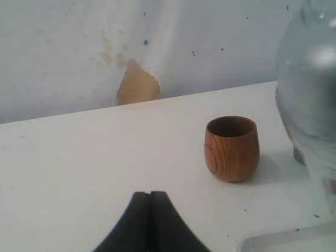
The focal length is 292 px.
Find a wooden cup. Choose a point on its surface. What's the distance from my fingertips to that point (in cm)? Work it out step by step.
Where the fingertips would meet: pixel (148, 208), depth ≈ 12.0 cm
Wooden cup: pixel (232, 150), depth ≈ 37.8 cm
Ahead = object depth − fingertip depth = 37.8 − 12.0 = 25.8 cm
Right of the fingertips ≈ 11.1 cm
Down from the fingertips ≈ -0.6 cm
Straight-line distance = √(ahead² + right² + down²) = √(25.8² + 11.1² + (-0.6)²) = 28.1 cm
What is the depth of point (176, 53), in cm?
72.0
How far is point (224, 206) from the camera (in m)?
0.377
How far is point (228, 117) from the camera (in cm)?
42.6
